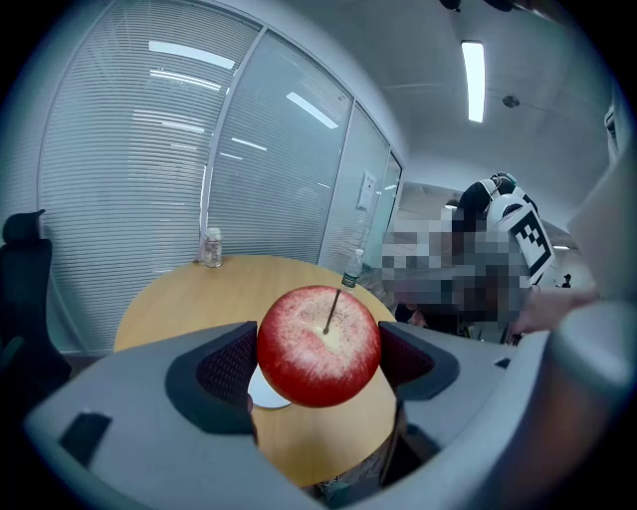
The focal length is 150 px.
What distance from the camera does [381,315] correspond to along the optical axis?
1.830ft

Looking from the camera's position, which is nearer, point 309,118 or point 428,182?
point 309,118

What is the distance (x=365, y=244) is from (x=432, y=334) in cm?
242.8

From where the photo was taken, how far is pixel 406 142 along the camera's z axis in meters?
2.409

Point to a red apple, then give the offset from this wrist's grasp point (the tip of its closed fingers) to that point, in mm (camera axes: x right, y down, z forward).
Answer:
(319,345), offset (-8, -15, -52)

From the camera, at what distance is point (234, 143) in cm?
67.6

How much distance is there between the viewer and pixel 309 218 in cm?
129.4

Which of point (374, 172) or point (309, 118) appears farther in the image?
point (374, 172)

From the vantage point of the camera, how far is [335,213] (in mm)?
1540

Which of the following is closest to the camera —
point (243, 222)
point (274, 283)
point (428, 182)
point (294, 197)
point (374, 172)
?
point (274, 283)

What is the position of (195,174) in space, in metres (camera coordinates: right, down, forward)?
(-0.647, -0.417, 0.603)

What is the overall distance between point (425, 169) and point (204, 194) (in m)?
3.710

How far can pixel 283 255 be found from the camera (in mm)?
1220

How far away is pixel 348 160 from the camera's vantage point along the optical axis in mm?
1412

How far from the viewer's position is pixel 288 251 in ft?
4.077

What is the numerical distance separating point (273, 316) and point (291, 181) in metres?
1.137

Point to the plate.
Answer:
(267, 392)

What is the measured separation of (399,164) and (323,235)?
2.415 m

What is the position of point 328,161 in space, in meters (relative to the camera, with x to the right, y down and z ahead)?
(0.090, -0.832, 1.229)
